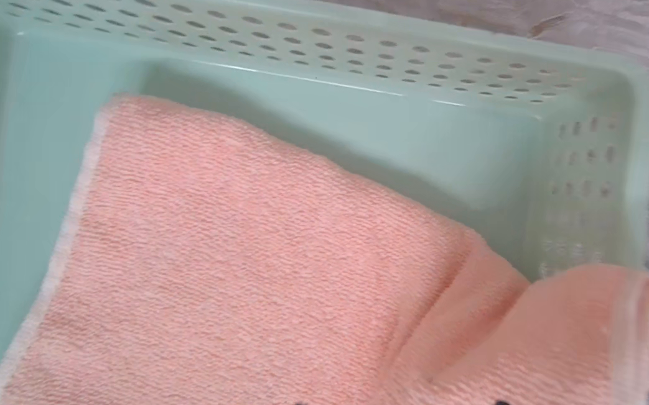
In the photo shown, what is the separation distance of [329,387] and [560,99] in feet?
0.662

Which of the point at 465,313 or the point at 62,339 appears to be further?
the point at 62,339

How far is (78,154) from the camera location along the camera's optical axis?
0.891 feet

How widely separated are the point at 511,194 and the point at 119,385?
24.6cm

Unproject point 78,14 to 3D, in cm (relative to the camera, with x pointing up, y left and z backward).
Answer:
(8.6, 11.6, -22.6)

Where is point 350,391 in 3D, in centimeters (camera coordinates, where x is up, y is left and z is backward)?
(-10.4, -1.7, -24.9)

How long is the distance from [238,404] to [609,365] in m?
0.198

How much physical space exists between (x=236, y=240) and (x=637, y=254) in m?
0.201

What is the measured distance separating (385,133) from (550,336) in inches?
5.67

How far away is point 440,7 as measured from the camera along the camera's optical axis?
241mm

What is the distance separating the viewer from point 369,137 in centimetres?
25.3

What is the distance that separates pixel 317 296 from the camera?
247 mm

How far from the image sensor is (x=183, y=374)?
25.6cm

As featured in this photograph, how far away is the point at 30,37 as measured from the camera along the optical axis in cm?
26.8

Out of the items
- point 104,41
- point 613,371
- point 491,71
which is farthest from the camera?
point 104,41

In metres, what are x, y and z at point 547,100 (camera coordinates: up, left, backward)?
(0.054, -0.125, -0.214)

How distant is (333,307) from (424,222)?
7.0cm

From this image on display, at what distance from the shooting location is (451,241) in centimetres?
22.9

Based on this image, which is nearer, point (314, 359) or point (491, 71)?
point (491, 71)

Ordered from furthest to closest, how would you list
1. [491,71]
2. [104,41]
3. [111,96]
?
[104,41] → [111,96] → [491,71]

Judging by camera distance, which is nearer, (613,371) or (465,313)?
(613,371)

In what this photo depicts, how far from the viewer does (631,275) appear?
140 mm

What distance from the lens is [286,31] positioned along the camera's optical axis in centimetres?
19.2
